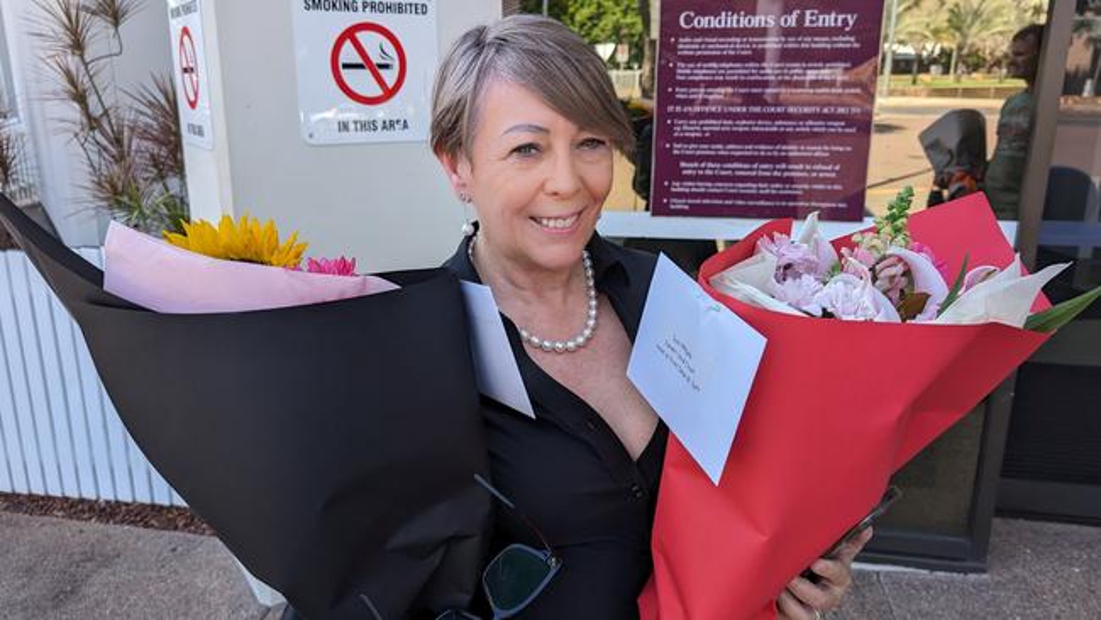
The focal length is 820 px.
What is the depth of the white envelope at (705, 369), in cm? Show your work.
Opposite edges: (660, 254), (717, 484)
Real size ~ 30.8 cm
Apparent size = sqrt((717 - 660)**2 + (484 - 254)**2) = 237 px
Depth = focal length * real size / apparent size = 820 * 30.8 / 237 = 106.6 cm
